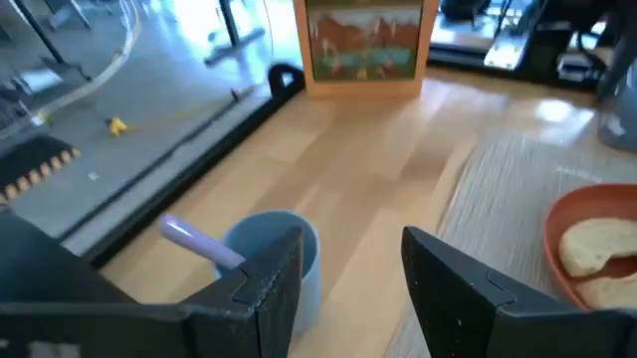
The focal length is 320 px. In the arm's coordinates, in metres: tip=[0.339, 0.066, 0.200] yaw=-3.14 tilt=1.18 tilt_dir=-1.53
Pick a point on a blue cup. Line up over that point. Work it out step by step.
Blue cup: pixel (309, 289)
Spot straight below the gripper: below the image
Gap right in the image ≈ -0.029 m
Gap up in the image ≈ 0.052 m
Image right, in the arm's axes = (cos(yaw), sin(yaw)) = (cos(-3.14), sin(-3.14)) = (-1.000, -0.002)
Image up, in the arm's axes = (-sin(yaw), cos(yaw)) = (0.002, -1.000)
Move = gap right · image right + gap up · image up = -0.029 · (-1.000, -0.002) + 0.052 · (0.002, -1.000) = (0.029, -0.052) m
Target = tip + move = (0.339, 0.066) + (0.029, -0.052) = (0.368, 0.014) m
Distance to move = √(0.029² + (-0.052)²) = 0.060 m
Already lined up (within 0.02 m)? 0.060 ≥ 0.02, so no
